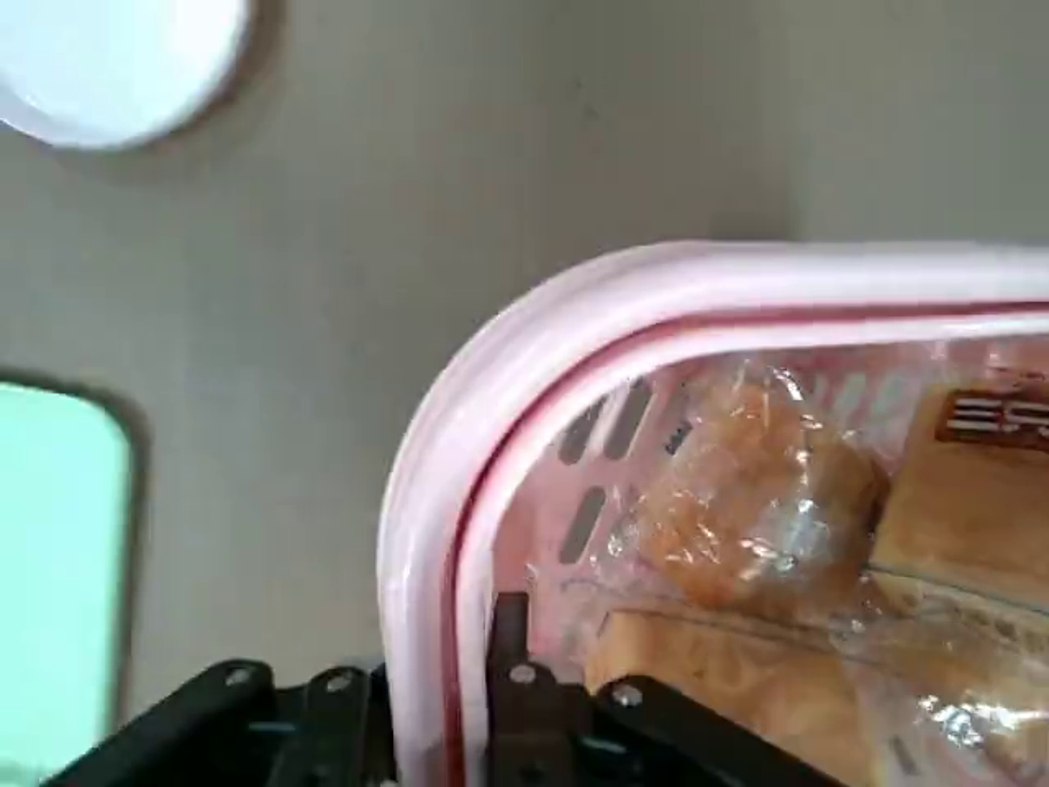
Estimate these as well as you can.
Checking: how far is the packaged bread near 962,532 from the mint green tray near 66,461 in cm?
45.7 centimeters
